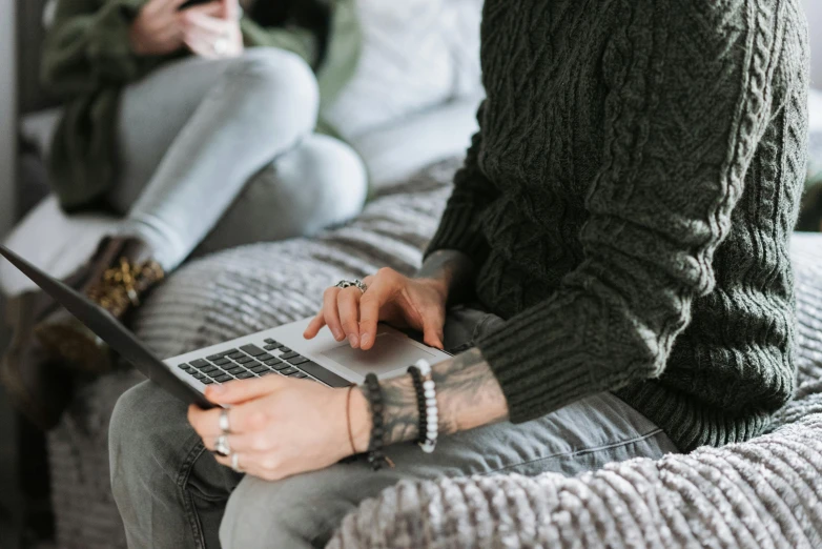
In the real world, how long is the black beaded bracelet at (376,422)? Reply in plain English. The object referred to as the black beaded bracelet at (376,422) is roughly 78 mm long.
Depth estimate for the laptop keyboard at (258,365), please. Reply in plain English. From the viewpoint of this photo, the laptop keyboard at (258,365) is 1199 mm away.
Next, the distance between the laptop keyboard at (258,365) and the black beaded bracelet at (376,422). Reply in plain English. The straight-line distance between the laptop keyboard at (258,365) and the black beaded bracelet at (376,422) is 197 mm.
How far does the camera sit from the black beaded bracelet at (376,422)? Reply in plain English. From the lens, the black beaded bracelet at (376,422) is about 1041 mm away.
